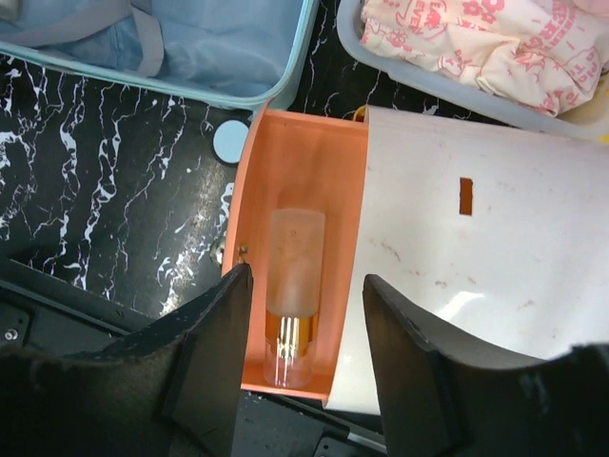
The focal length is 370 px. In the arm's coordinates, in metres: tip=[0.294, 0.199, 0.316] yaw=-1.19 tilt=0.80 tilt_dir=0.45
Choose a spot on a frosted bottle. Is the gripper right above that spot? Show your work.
Frosted bottle: pixel (293, 286)
Where the gripper would land: (316, 251)
Error right in the picture: about -0.014 m
Error up in the picture: about -0.021 m
Picture right, in the arm's axes = (cos(yaw), sin(yaw)) = (cos(-1.19), sin(-1.19)) = (0.372, -0.928)
Picture up, in the arm's axes = (-sin(yaw), cos(yaw)) = (0.928, 0.372)
Move = error right * picture right + error up * picture up = -0.014 * (0.372, -0.928) + (-0.021) * (0.928, 0.372) = (-0.025, 0.005) m
Goal = tip + move = (0.294, 0.199) + (-0.025, 0.005) = (0.269, 0.204) m
Length of the move = sqrt((-0.025)^2 + 0.005^2) = 0.025 m
Lined up (within 0.02 m)? 0.025 >= 0.02, so no
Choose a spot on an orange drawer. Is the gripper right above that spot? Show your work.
Orange drawer: pixel (304, 162)
Where the gripper would land: (316, 251)
Error right in the picture: about -0.008 m
Error up in the picture: about 0.059 m
Picture right, in the arm's axes = (cos(yaw), sin(yaw)) = (cos(-1.19), sin(-1.19)) = (0.372, -0.928)
Picture up, in the arm's axes = (-sin(yaw), cos(yaw)) = (0.928, 0.372)
Move = error right * picture right + error up * picture up = -0.008 * (0.372, -0.928) + 0.059 * (0.928, 0.372) = (0.052, 0.029) m
Goal = tip + move = (0.294, 0.199) + (0.052, 0.029) = (0.346, 0.228) m
Length of the move = sqrt(0.052^2 + 0.029^2) = 0.060 m
Lined up (within 0.02 m)? 0.060 >= 0.02, so no
